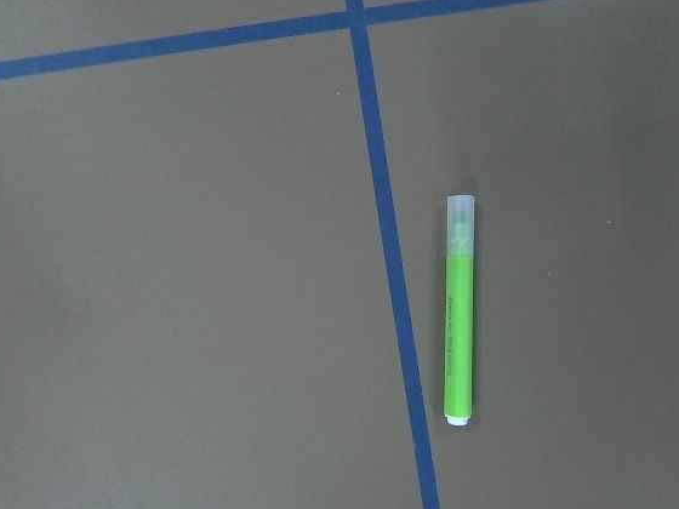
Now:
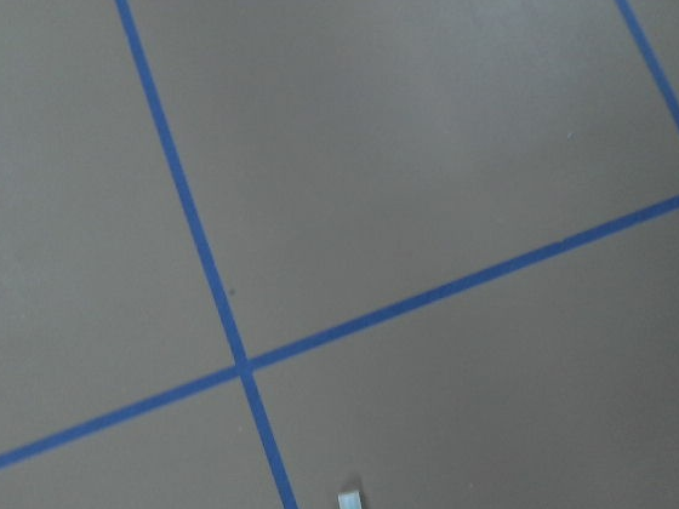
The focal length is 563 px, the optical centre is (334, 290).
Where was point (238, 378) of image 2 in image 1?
[347, 30]
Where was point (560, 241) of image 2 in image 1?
out of view
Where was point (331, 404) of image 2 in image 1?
[459, 86]
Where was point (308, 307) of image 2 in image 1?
out of view
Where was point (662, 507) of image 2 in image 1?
out of view
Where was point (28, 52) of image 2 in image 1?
out of view
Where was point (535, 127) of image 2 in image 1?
out of view
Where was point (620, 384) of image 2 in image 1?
out of view
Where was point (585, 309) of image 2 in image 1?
out of view
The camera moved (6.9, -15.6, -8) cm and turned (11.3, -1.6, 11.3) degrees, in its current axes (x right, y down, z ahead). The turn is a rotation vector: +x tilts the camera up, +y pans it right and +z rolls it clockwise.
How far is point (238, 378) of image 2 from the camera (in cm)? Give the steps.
Match in image 1: (347, 30)
Lens distortion: small
With the camera's turn undone = (347, 30) rotated by (-11.3, 1.6, -11.3) degrees = (324, 155)
Disparity in y = 155 − 378 = -223 px
Pixels from centre = 155 − 290 = -135 px
Depth = (focal length × move down − pixels from centre × move ahead) / disparity = (563 × (-15.6) − (-135) × (-8)) / (-223) = (-8782.8 − 1080) / (-223) = -9862.8 / (-223) = 44.2 cm
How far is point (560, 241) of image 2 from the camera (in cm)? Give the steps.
Match in image 1: out of view, so can't triangulate
Depth by eye ≈ 45.2 cm
